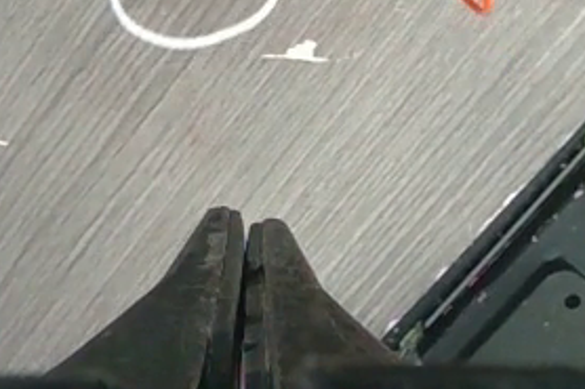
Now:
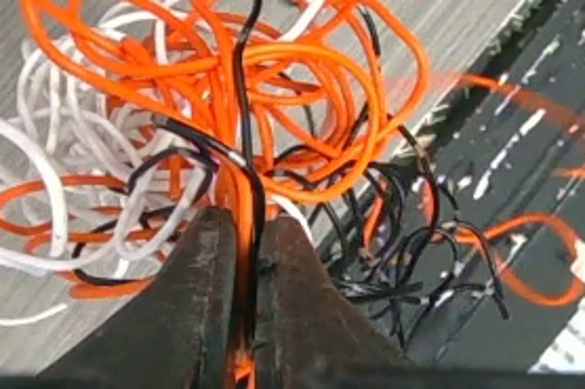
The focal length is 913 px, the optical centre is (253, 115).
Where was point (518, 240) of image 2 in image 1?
out of view
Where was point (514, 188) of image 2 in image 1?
out of view
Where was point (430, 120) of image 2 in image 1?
out of view
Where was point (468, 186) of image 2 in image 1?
out of view
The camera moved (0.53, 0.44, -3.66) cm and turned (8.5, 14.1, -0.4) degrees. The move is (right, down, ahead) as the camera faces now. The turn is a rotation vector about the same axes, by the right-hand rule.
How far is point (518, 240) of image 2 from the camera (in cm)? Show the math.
In image 1: out of view, so can't triangulate
Depth ≈ 41.1 cm
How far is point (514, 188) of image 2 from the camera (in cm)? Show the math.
In image 1: out of view, so can't triangulate
Depth ≈ 40.8 cm
